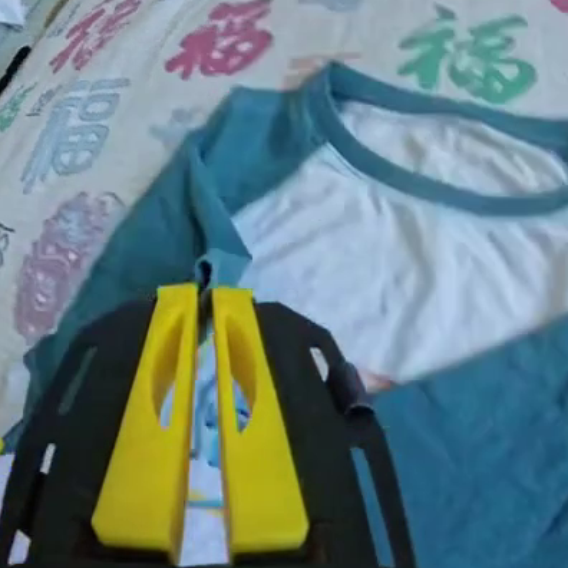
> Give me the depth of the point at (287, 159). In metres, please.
about 0.261 meters
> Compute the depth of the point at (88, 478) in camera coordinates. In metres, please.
about 0.060 meters
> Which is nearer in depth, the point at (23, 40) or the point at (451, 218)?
the point at (451, 218)
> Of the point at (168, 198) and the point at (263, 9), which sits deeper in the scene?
the point at (263, 9)
